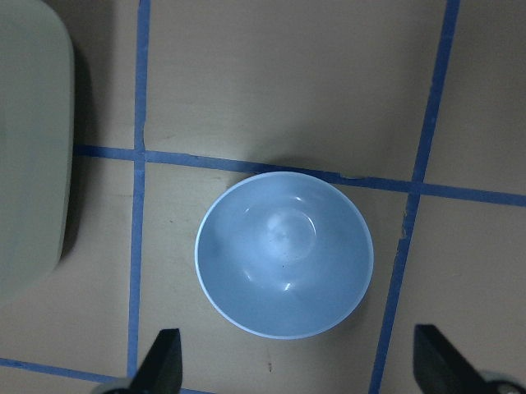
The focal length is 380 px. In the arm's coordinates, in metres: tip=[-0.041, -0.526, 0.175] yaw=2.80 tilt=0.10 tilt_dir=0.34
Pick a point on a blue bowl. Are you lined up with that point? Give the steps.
Blue bowl: pixel (283, 244)
Where the gripper would land: (296, 228)
Error right in the image ≈ -0.012 m
Error up in the image ≈ -0.015 m
Image right, in the arm's axes = (cos(yaw), sin(yaw)) = (cos(2.80), sin(2.80)) = (-0.942, 0.335)
Image up, in the arm's axes = (-sin(yaw), cos(yaw)) = (-0.335, -0.942)
Move = error right · image right + error up · image up = -0.012 · (-0.942, 0.335) + (-0.015) · (-0.335, -0.942) = (0.016, 0.010) m
Target = tip + move = (-0.041, -0.526) + (0.016, 0.010) = (-0.025, -0.516) m
Distance to move = √(0.016² + 0.010²) = 0.019 m
Lined up (within 0.02 m)? 0.019 < 0.02, so yes
